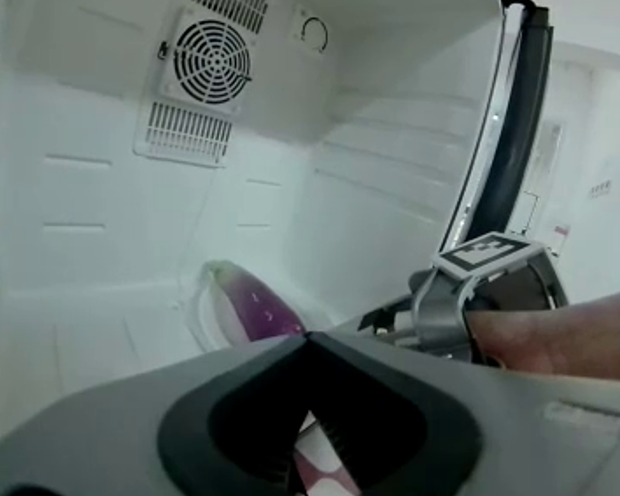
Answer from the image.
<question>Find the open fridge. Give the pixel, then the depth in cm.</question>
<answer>(x=65, y=184), 17.1 cm</answer>
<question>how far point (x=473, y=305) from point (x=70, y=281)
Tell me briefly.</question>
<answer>The Euclidean distance from point (x=473, y=305) to point (x=70, y=281) measures 34.3 cm.</answer>
